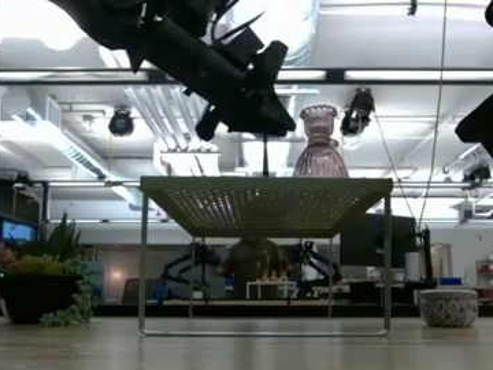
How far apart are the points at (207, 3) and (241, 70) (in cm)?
8.7
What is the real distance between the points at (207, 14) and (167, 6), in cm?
5.0
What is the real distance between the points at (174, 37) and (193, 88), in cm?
6.1
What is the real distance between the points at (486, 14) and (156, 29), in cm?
34.0
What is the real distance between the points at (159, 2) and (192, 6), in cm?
4.2
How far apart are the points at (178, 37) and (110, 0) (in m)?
0.079
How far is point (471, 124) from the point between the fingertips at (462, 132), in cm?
0.7
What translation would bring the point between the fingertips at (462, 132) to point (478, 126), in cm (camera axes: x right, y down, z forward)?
0.7, -0.2, -0.6
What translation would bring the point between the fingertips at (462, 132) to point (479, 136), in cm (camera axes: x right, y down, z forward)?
1.0, 0.3, -0.2
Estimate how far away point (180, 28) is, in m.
0.514
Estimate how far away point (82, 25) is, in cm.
51.2
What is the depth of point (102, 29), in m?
0.502
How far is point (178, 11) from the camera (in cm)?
52.4
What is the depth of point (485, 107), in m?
0.266
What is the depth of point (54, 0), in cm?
49.7
